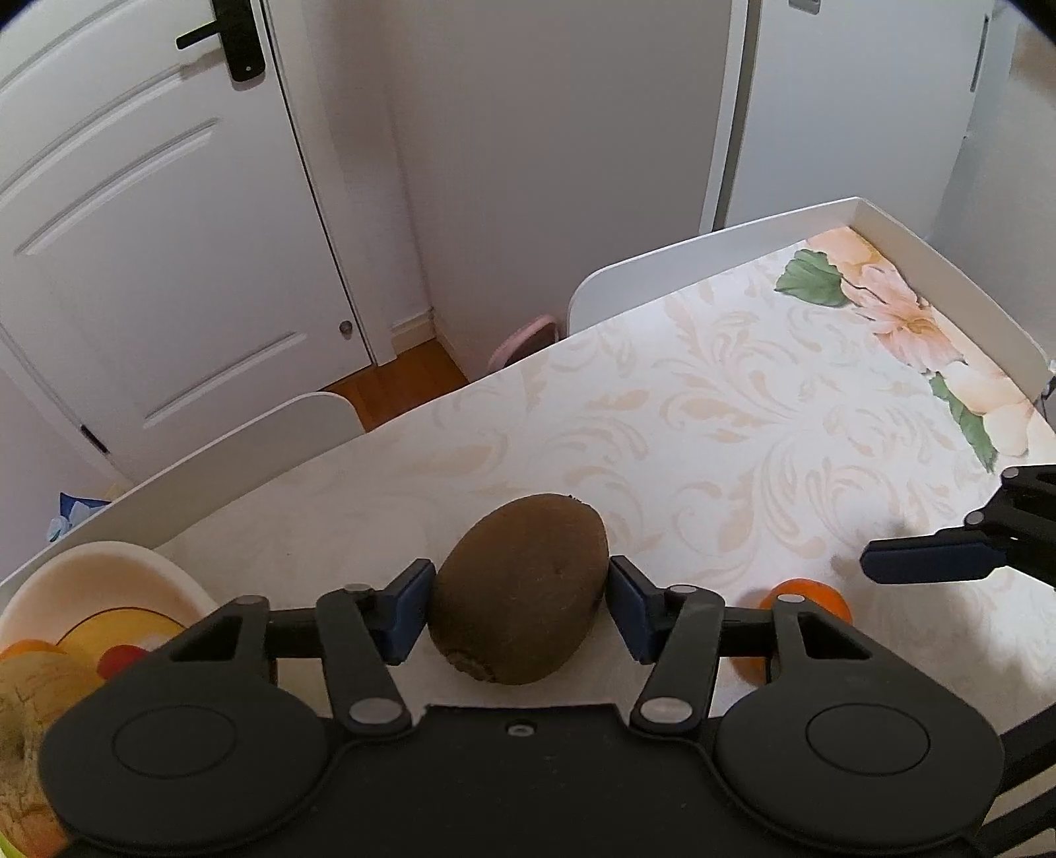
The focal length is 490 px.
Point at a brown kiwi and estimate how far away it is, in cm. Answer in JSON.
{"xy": [519, 588], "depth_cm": 12.8}
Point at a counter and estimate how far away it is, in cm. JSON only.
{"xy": [726, 410], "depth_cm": 20.9}
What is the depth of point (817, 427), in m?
0.203
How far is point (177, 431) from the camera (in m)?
1.056
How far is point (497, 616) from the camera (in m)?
0.126
